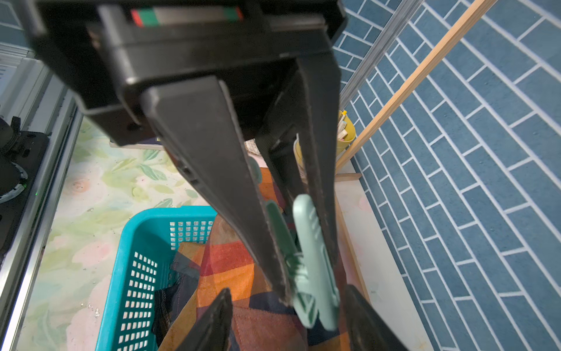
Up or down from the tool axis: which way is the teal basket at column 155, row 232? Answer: The gripper should go down.
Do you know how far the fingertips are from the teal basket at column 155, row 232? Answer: It's 26.4 centimeters.
